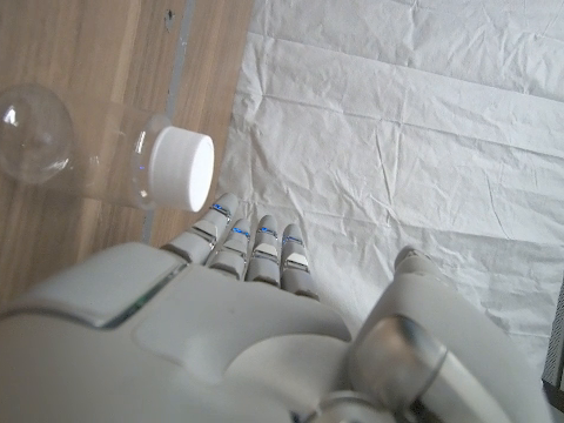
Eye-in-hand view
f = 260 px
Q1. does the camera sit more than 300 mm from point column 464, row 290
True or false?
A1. true

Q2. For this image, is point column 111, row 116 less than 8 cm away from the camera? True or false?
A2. false

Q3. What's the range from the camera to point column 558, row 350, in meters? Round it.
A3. Point column 558, row 350 sits about 1.08 m away.

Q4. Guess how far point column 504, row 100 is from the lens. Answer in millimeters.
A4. 544 mm or so.

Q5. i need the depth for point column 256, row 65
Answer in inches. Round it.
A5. Roughly 21 in.

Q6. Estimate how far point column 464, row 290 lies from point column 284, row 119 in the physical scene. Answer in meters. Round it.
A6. About 0.53 m, straight-line.

